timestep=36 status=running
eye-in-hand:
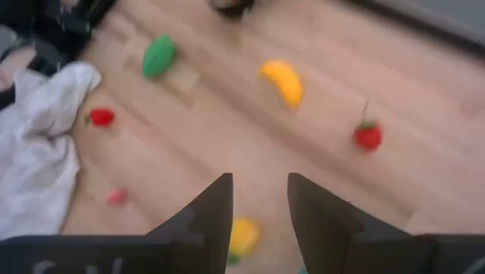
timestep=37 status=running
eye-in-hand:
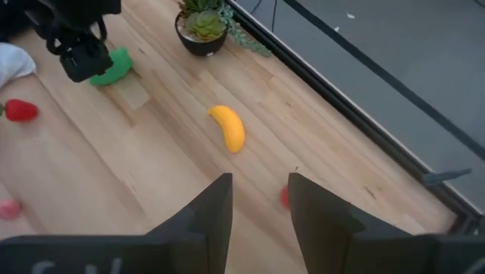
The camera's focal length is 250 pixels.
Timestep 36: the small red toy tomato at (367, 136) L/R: Right.
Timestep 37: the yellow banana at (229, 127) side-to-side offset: Left: 2.9 centimeters.
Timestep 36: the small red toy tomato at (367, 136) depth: 35.7 centimeters.
